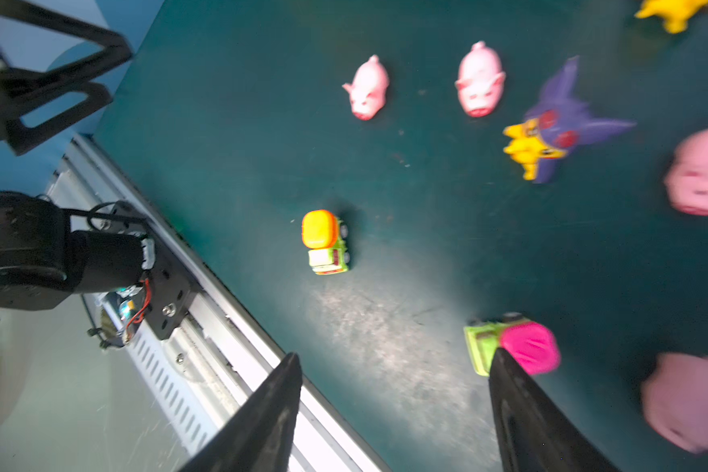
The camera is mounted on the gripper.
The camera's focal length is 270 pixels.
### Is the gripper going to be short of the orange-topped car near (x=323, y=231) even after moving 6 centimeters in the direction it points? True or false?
True.

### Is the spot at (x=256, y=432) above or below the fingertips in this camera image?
Below.

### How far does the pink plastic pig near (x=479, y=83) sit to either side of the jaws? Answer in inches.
Right 2.7 inches.

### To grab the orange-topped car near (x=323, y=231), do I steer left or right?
Left.

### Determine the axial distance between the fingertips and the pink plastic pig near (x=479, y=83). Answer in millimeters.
167 millimeters.

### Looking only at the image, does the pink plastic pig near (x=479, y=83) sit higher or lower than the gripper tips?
Higher.

